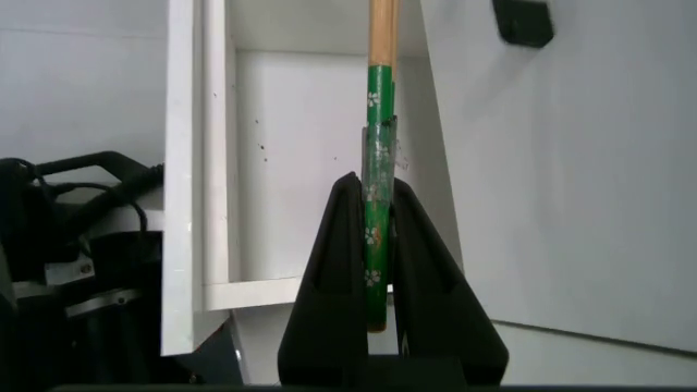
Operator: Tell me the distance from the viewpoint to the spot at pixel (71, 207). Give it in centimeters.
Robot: about 47.3cm
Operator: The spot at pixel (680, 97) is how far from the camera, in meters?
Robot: about 0.112m
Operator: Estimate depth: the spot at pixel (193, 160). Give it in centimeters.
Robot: about 24.4cm
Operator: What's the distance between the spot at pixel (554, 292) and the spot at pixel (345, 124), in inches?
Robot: about 12.8in
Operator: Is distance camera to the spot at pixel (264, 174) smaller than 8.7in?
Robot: no
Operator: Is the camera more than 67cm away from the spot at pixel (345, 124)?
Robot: no
